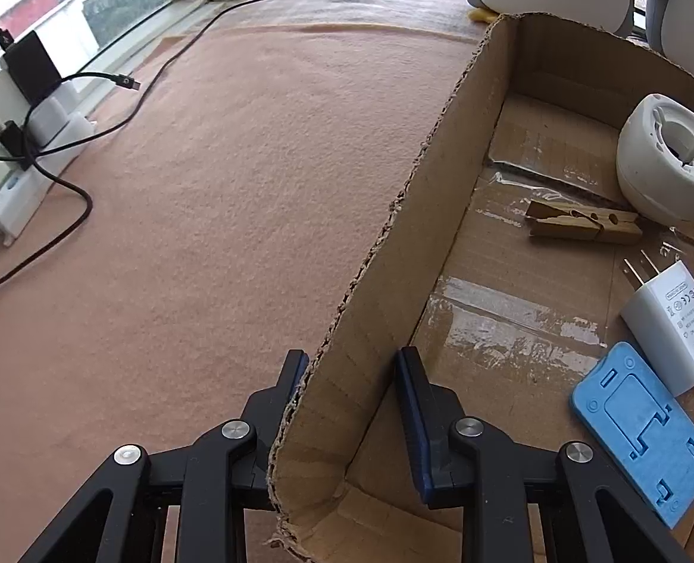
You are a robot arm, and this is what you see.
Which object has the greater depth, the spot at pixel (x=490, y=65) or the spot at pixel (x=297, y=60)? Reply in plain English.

The spot at pixel (x=297, y=60) is further.

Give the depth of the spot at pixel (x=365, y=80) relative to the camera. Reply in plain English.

The depth is 22.7 cm.

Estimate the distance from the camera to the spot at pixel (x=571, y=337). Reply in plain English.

12.5 cm.

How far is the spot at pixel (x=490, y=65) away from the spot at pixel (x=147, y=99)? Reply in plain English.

Somewhere around 28.4 cm.

